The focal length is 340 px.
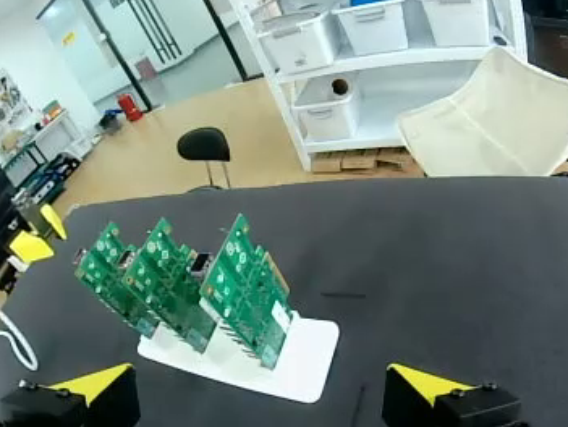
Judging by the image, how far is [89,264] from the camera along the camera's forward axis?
10.60 inches

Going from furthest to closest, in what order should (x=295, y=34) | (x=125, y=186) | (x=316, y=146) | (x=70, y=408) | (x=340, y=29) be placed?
(x=125, y=186), (x=316, y=146), (x=340, y=29), (x=295, y=34), (x=70, y=408)

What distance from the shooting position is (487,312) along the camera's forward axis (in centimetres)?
25.2

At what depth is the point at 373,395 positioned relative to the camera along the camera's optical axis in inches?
9.40

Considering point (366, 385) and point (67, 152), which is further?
point (67, 152)

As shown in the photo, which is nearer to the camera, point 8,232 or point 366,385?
point 366,385

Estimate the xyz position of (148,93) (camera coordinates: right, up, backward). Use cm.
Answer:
(-174.7, 161.9, -403.9)

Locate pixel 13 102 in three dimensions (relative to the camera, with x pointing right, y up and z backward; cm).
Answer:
(-328.1, 149.3, -307.9)

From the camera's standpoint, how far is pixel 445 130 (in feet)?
3.448

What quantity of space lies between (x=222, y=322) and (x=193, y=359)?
0.476ft

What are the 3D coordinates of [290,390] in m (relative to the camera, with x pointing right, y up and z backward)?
(0.006, -0.151, -0.264)

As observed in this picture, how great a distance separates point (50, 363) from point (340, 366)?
430 mm

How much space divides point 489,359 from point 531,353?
0.039 metres

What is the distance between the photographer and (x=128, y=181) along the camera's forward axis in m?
2.677

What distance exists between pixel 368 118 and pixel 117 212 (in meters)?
1.391

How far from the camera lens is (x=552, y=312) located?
222mm

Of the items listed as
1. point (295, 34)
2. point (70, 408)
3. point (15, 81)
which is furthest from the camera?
point (15, 81)

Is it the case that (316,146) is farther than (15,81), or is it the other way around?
(15,81)

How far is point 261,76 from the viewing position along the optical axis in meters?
3.479

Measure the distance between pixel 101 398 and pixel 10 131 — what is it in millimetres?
4535

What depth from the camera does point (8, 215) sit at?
273 millimetres

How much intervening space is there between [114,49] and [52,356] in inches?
169.64

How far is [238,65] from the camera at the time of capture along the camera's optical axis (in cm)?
341.5
